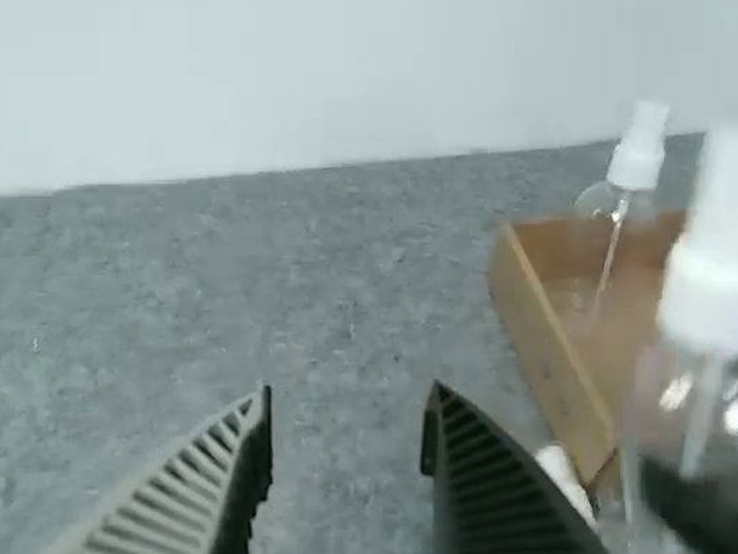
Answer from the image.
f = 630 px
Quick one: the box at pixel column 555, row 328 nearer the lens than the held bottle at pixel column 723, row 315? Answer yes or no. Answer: No.
